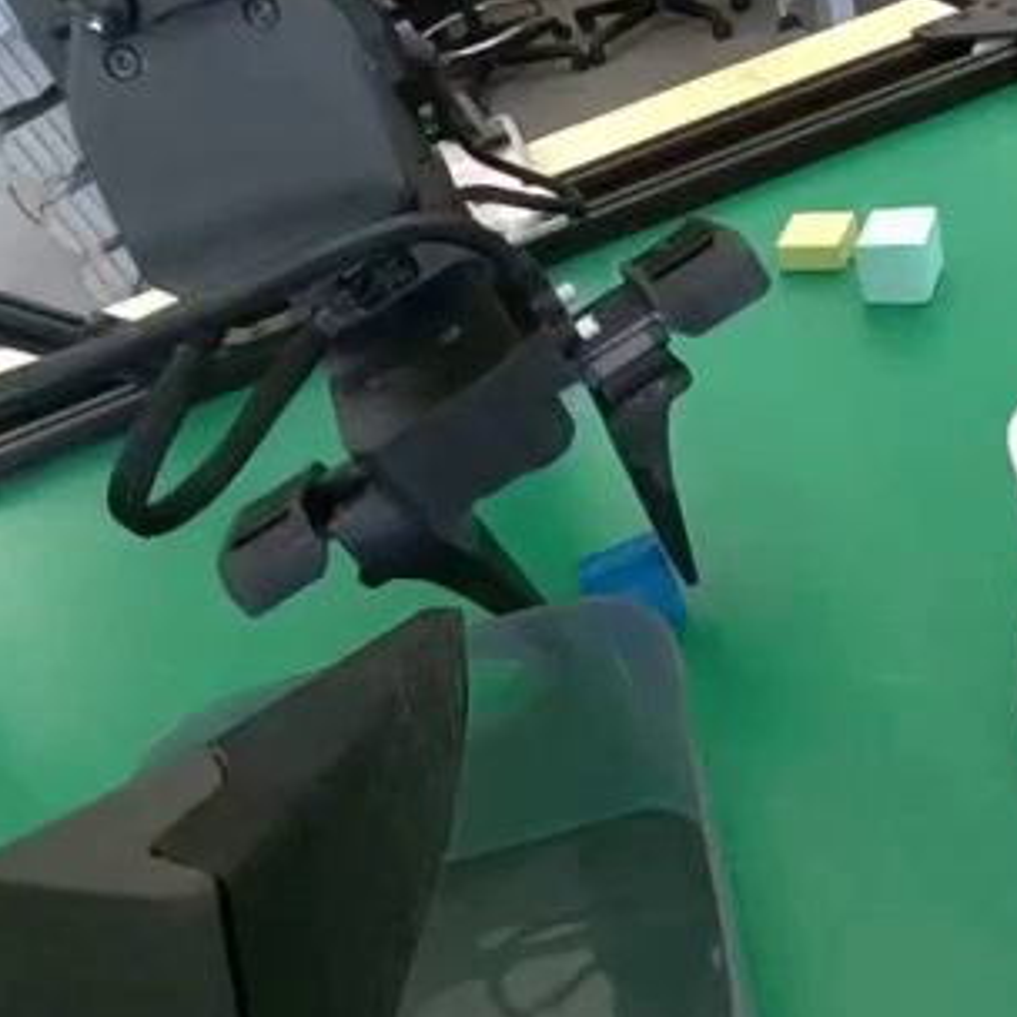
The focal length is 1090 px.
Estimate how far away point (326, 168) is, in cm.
21.9
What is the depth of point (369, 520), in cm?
30.3
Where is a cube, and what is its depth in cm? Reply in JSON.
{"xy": [894, 245], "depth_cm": 44.8}
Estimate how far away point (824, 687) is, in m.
0.324
